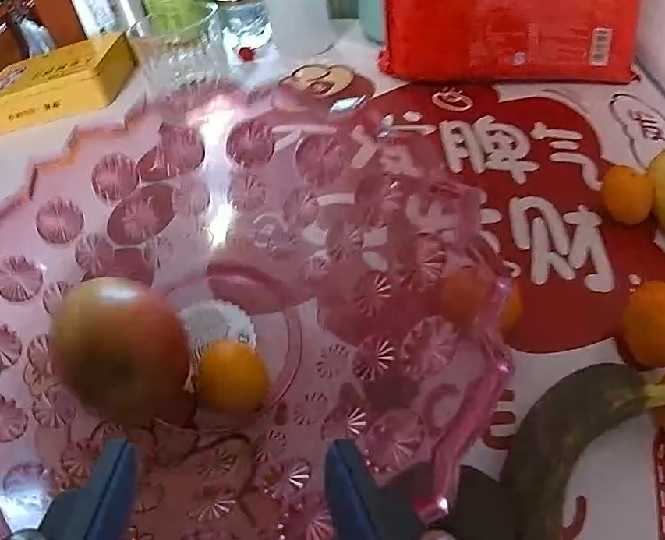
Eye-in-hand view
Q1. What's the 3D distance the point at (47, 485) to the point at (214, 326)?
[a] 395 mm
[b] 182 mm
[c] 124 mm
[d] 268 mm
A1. c

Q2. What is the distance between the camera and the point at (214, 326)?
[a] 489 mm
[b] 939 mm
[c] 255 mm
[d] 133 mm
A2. c

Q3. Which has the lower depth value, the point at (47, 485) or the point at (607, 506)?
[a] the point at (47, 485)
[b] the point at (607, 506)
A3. a

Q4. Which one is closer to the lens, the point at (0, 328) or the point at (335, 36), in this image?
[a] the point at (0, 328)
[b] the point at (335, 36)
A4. a

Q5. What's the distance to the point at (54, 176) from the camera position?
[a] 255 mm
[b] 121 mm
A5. a

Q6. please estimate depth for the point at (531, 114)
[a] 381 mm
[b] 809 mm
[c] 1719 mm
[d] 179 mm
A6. a

